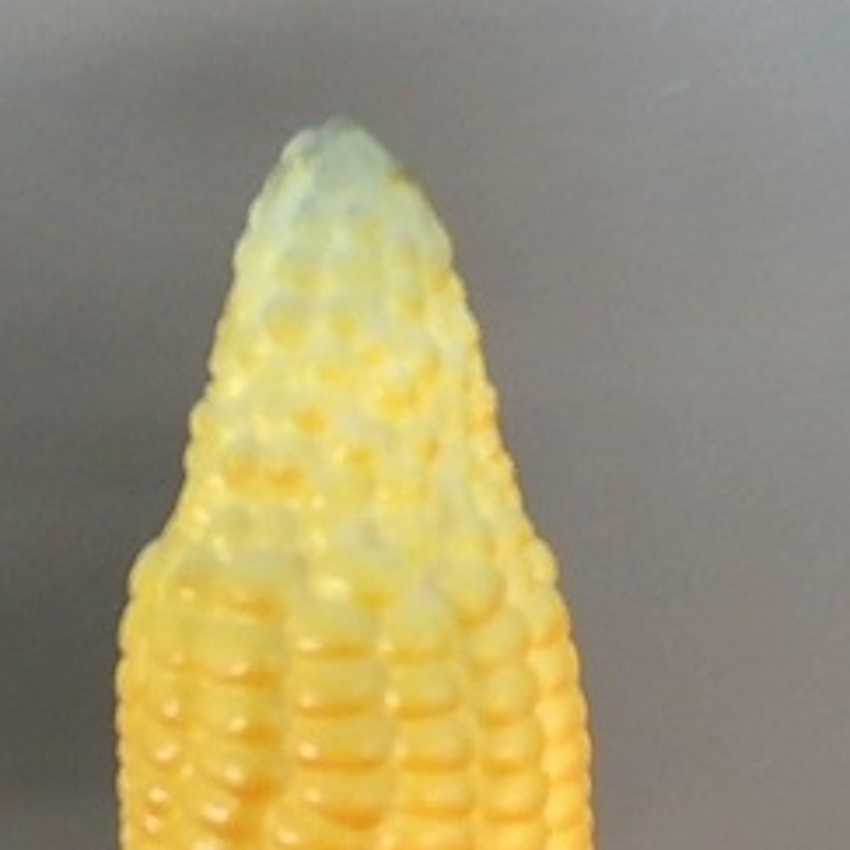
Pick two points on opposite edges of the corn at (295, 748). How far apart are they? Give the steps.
Actual size: about 4.0 cm
Edges: (120, 748), (585, 748)
Size in the image = 585 - 120 = 465 px
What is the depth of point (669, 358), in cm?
38.7
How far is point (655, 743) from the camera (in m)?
0.440
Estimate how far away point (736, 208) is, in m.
0.368
